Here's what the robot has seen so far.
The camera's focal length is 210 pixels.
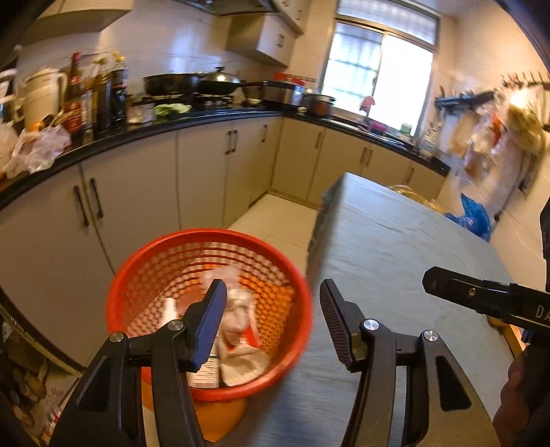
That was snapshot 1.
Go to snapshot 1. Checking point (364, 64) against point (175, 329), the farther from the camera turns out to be point (364, 64).
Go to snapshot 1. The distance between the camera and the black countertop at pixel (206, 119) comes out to 77 cm.
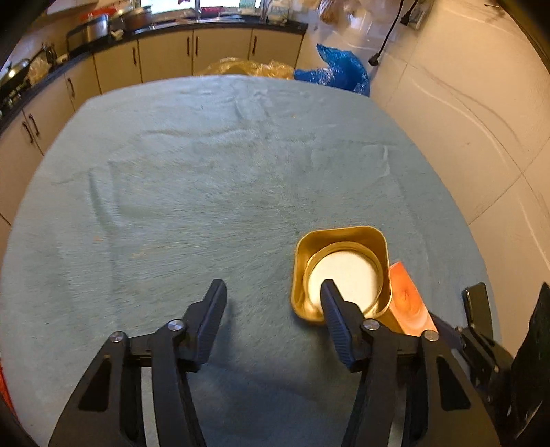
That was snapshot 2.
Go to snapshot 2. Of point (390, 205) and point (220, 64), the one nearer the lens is point (390, 205).
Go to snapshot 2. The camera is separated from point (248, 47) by 97 cm.
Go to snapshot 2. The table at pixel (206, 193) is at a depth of 19 cm.
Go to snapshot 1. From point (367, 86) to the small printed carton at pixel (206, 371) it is 242 cm.
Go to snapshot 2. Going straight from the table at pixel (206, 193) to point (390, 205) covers 21 cm.
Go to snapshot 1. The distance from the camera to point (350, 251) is 29 cm.
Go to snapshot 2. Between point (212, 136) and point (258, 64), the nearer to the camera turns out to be point (212, 136).
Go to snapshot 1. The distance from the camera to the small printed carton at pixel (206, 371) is 20 cm.
